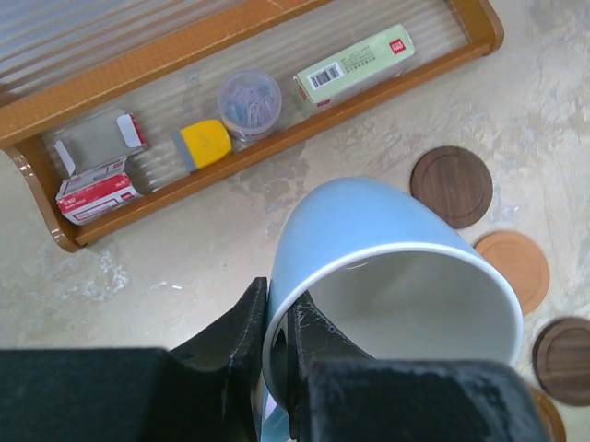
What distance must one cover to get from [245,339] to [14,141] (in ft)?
0.753

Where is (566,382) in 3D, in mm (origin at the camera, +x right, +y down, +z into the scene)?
(276, 164, 366)

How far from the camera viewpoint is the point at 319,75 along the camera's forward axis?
1.092ft

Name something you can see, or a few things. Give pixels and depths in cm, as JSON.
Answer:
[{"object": "round container", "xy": [250, 97], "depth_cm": 35.0}, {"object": "cup", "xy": [387, 239], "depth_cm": 10.0}]

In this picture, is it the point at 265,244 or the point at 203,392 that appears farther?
the point at 265,244

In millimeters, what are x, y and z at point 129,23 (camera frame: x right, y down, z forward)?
(-181, -214, 378)

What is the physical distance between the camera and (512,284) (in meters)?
0.374

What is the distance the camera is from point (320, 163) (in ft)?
1.262

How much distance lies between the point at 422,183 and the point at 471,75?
0.141m

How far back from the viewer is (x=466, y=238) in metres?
0.384

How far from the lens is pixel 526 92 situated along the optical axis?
402mm

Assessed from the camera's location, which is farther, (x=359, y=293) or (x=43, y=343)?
(x=43, y=343)

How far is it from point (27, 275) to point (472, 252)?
1.377ft

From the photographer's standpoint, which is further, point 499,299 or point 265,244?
point 265,244

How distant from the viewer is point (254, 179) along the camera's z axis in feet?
1.247

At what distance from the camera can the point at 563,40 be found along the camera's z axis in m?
0.410

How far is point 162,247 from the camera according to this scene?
0.369 m

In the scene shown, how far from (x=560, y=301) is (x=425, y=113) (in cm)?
24.9
